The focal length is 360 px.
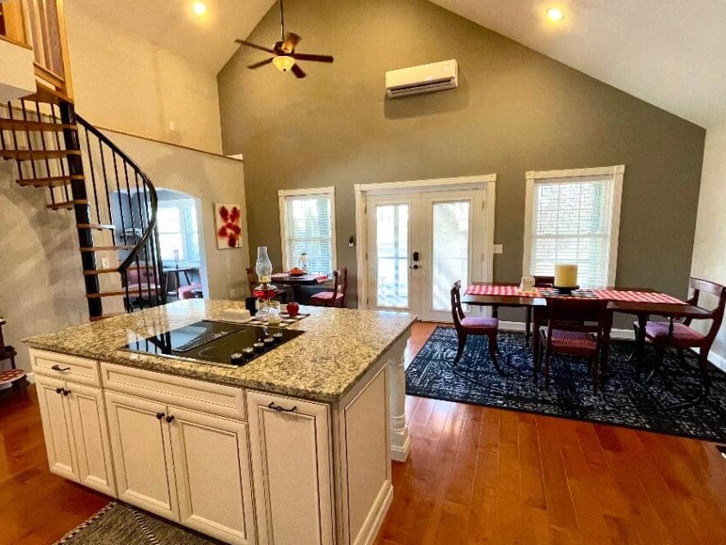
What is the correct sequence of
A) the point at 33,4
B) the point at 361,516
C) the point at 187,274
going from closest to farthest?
1. the point at 361,516
2. the point at 33,4
3. the point at 187,274

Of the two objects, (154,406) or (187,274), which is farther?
(187,274)

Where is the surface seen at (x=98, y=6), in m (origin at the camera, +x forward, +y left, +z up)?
(4.36, 3.16, 3.18)

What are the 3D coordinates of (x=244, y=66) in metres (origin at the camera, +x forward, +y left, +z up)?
(5.77, 1.87, 3.26)

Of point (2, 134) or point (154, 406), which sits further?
point (2, 134)

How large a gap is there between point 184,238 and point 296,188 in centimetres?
318

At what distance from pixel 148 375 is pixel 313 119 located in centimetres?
483

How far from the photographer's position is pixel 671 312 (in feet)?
8.96

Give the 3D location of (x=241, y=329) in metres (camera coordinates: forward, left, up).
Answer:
(1.91, 0.64, -0.30)

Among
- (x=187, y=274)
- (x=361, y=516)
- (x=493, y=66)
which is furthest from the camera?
(x=187, y=274)

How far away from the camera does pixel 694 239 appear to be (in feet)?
13.1

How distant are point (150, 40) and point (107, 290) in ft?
11.7

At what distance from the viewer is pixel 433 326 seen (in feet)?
16.6

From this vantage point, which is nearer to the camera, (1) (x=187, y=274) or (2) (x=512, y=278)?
(2) (x=512, y=278)

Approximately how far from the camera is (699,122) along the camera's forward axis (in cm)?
378

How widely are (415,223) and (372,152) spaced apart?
1.21 meters

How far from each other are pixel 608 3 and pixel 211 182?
16.4ft

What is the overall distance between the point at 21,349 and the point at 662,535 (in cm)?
486

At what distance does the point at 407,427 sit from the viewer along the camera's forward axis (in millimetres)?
2487

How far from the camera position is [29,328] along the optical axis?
336 centimetres

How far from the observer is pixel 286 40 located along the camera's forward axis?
3403mm

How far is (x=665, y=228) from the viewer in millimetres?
4101

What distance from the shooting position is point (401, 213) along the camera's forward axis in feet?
17.4
